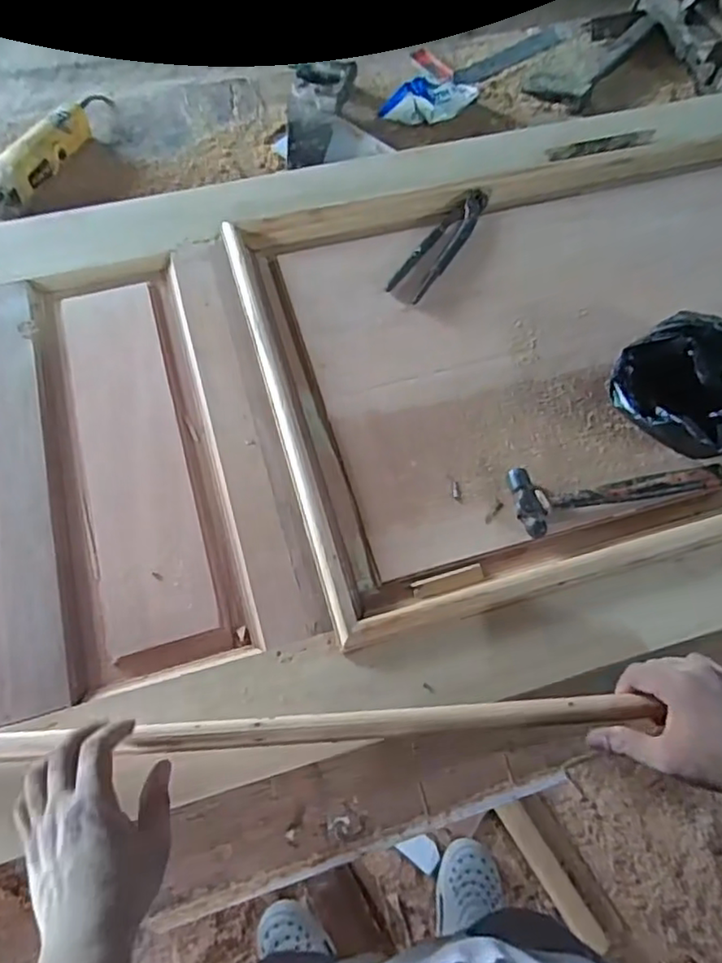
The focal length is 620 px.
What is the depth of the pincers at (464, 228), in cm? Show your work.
Edges: (476, 189), (391, 292)
Actual span ~ 18.2 cm
Span in the image = sqrt((476 - 391)**2 + (292 - 189)**2) = 134 px
Distance = focal length * actual span / span in the image = 620 * 18.2 / 134 = 84.2 cm
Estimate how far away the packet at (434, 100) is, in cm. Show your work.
Edges: (378, 115), (477, 88)
Actual span ~ 17.9 cm
Span in the image = sqrt((477 - 378)**2 + (115 - 88)**2) = 103 px
Distance = focal length * actual span / span in the image = 620 * 17.9 / 103 = 107.7 cm
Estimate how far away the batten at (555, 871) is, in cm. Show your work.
Edges: (507, 803), (603, 952)
Actual span ~ 35.9 cm
Span in the image = sqrt((603 - 507)**2 + (952 - 803)**2) = 177 px
Distance = focal length * actual span / span in the image = 620 * 35.9 / 177 = 125.8 cm
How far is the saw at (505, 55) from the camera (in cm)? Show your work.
Edges: (415, 61), (574, 31)
Actual span ~ 30.8 cm
Span in the image = sqrt((574 - 415)**2 + (61 - 31)**2) = 162 px
Distance = focal length * actual span / span in the image = 620 * 30.8 / 162 = 117.9 cm
